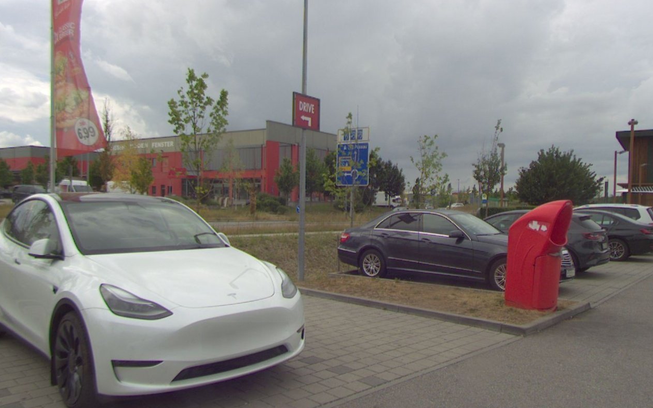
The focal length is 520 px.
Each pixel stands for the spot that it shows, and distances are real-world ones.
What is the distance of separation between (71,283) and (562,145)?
46880mm

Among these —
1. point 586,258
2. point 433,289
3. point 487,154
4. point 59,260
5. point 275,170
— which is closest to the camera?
point 59,260

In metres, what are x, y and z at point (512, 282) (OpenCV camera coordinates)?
(2.65, 1.07, 7.35)

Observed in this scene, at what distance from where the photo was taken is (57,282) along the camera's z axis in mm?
4051

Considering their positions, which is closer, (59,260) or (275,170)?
(59,260)

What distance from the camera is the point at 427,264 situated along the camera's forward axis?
9.98 meters

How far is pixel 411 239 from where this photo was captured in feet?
33.3

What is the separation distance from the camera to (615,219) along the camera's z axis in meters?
15.1

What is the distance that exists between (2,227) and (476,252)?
7.33m

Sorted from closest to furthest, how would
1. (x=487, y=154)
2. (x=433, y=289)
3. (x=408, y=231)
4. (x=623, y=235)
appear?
1. (x=433, y=289)
2. (x=408, y=231)
3. (x=623, y=235)
4. (x=487, y=154)

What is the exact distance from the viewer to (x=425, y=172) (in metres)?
22.4

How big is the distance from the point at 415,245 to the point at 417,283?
2.87ft

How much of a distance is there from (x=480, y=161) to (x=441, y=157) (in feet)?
25.9

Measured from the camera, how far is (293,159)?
7486 cm

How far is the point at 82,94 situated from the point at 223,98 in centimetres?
353

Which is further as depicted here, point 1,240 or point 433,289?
point 433,289

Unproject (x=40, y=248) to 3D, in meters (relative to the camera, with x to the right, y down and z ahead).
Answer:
(-2.39, 0.36, 4.28)

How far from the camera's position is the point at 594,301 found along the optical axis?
8.24m

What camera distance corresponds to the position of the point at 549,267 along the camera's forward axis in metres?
7.01

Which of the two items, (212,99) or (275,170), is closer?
(212,99)

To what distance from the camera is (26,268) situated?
4664 millimetres

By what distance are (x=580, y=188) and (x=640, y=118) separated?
25.0m

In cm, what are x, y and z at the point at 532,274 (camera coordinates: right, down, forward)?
(284, 93, 710)
